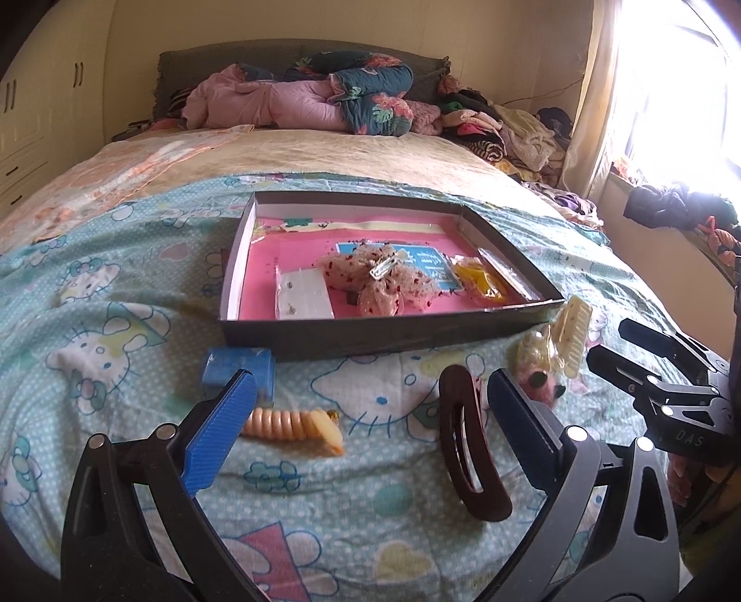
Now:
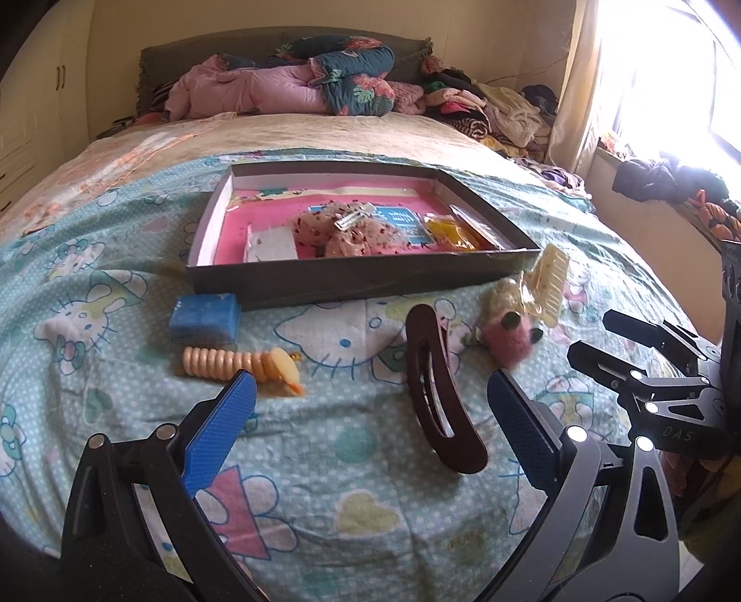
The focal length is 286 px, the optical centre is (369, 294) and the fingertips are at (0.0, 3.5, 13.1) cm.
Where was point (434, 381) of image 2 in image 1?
[465, 437]
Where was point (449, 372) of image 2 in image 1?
[482, 431]
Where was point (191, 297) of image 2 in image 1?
[223, 350]
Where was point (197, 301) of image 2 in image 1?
[230, 355]
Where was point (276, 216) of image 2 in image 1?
[303, 252]
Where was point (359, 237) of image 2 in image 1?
[393, 287]
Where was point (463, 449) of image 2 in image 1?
[488, 499]
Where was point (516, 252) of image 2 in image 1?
[543, 305]
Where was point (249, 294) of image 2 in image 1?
[282, 345]
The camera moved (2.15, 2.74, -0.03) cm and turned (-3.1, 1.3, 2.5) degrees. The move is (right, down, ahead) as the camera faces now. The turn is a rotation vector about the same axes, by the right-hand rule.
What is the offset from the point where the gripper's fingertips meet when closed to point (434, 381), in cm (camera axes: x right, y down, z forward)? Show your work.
Same point in image 1: (465, 437)
Lens distortion: too large to triangulate
Estimated depth: about 15.7 cm
Right of the camera: about 3.7 cm
Down from the camera: about 5.0 cm
From the fingertips = (right, down, depth) - fingertips = (3.7, 5.0, 15.7) - (0.0, 3.5, 13.1) = (3.7, 1.5, 2.6) cm
Between the fingers? no
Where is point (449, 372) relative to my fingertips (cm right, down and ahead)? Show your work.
Same point in image 1: (482, 431)
Lens distortion: too large to triangulate
Estimated depth: about 14.9 cm
Right of the camera: about 4.4 cm
Down from the camera: about 4.2 cm
From the fingertips = (right, down, depth) - fingertips = (4.4, 4.2, 14.9) - (0.0, 3.5, 13.1) = (4.4, 0.7, 1.8) cm
Between the fingers? no
